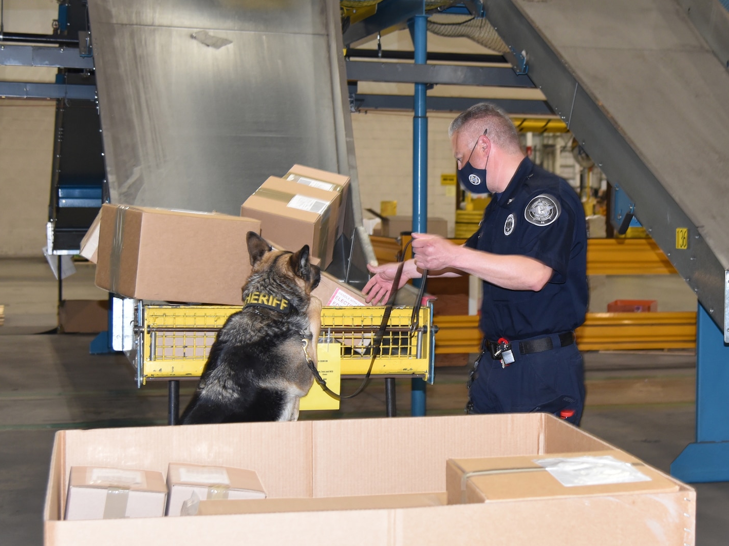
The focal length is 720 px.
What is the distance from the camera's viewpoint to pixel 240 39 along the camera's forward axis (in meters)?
5.75

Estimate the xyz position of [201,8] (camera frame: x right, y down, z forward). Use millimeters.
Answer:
(-1299, -2108, 5780)

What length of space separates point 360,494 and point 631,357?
24.5 ft

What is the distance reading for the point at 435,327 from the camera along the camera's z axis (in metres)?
3.04

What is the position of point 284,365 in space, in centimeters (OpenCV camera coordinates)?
(-29, 34, 264)

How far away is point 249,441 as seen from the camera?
1.31m

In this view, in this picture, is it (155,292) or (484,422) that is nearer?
(484,422)

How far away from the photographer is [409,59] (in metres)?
8.91

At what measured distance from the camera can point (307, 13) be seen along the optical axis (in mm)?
5981

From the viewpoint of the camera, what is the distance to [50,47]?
4718 mm

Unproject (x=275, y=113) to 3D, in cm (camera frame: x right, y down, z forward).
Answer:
(-67, -121, 549)

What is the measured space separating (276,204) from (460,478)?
2.69 m

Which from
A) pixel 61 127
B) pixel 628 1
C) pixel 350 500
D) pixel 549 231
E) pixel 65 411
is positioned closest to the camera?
pixel 350 500

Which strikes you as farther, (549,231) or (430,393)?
(430,393)

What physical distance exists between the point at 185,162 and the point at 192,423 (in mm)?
2963

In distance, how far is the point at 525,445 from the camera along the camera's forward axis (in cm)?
140

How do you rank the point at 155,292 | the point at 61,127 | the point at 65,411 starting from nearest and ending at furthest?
1. the point at 155,292
2. the point at 65,411
3. the point at 61,127

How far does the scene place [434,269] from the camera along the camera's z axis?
2435 millimetres

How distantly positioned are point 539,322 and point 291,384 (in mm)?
919

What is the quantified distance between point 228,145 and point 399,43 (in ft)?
39.3

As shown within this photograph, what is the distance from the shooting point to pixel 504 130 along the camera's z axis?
2.63 meters

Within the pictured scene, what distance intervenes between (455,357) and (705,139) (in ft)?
13.8

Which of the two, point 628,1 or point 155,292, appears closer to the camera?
point 155,292
